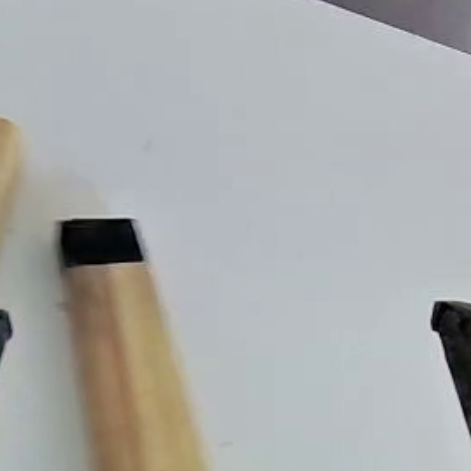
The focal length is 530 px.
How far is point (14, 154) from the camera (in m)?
0.171
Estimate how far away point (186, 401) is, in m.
0.146
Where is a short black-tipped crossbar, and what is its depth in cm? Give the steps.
Location: (140, 463)
Edges: (92, 441), (193, 420)
Apparent size = sqrt((193 - 92)^2 + (441 - 420)^2) = 103 px
Actual size: about 2.7 cm
Depth = focal length * actual size / apparent size = 530 * 2.7 / 103 = 13.9 cm
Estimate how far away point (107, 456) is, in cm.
13.8
